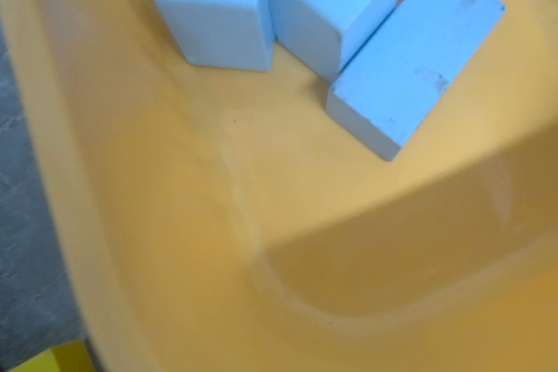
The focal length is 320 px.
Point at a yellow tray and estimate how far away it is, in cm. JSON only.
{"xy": [413, 275], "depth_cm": 10.3}
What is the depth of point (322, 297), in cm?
10.1
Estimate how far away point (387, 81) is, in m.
0.099
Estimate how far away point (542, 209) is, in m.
0.107
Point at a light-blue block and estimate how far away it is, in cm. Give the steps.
Pixel: (407, 65)
Endpoints: (378, 30), (450, 86)
Apparent size = sqrt((450 - 378)^2 + (86 - 30)^2) = 91 px
Real size: about 2.8 cm
Distance = focal length * real size / apparent size = 320 * 2.8 / 91 = 9.8 cm
